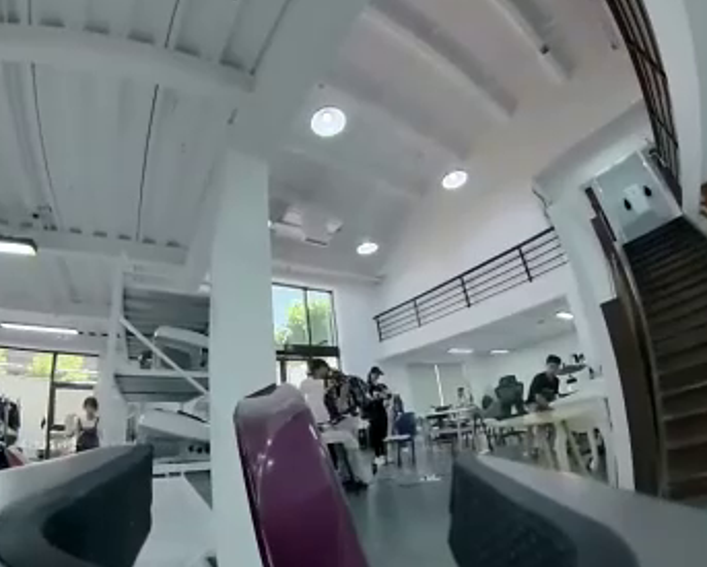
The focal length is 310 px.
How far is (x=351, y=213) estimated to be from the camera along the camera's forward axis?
25.841 ft

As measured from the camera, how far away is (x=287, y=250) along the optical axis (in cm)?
749.3

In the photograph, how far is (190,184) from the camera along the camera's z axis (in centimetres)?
214.1

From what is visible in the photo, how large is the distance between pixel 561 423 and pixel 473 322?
5.005 metres

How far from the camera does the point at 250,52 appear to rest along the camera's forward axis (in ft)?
4.543

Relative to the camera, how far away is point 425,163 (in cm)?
721.1

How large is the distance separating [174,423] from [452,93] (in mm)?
6845

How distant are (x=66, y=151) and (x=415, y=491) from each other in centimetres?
442.5

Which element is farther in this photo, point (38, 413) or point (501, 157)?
point (501, 157)

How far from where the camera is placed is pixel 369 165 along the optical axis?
6.885m

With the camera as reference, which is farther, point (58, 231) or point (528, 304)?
point (528, 304)

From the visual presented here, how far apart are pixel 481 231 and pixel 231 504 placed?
7.143 meters

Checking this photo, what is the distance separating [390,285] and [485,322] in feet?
10.062

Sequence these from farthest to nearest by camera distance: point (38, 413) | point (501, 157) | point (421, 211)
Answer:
point (421, 211) > point (501, 157) > point (38, 413)

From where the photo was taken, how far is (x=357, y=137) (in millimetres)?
6075

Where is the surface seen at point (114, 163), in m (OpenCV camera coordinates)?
(-1.649, -0.883, 1.738)

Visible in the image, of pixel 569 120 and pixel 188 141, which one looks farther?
pixel 569 120

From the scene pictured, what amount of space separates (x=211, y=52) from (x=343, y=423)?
12.249 ft

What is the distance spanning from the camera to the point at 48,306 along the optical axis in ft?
10.603

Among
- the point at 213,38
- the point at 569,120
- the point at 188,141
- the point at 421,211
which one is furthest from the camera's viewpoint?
the point at 421,211

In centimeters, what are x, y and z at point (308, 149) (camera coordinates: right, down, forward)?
(-85.5, -270.9, 598.1)

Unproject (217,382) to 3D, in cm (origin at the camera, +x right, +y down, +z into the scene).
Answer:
(-57.2, 42.3, 119.8)

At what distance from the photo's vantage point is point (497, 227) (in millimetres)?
6665
